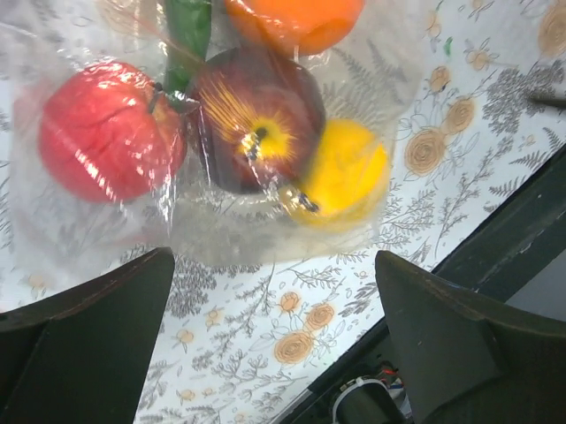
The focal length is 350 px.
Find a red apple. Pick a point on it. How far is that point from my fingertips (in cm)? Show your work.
Where the fingertips would meet: at (272, 257), depth ≈ 14.9 cm
Red apple: at (112, 145), depth ≈ 15.2 cm
Ahead = object depth - fingertip depth = 15.2 - 14.9 = 0.3 cm
Right of the fingertips ≈ -7.1 cm
Down from the fingertips ≈ -4.9 cm
Straight-line distance = √(ahead² + right² + down²) = √(0.3² + (-7.1)² + (-4.9)²) = 8.6 cm
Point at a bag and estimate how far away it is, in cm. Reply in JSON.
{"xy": [221, 132], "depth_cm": 16.6}
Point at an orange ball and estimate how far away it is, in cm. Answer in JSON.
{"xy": [311, 26], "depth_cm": 16.6}
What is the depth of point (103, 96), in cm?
14.9
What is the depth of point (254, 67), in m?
0.167
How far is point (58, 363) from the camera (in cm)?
7.3
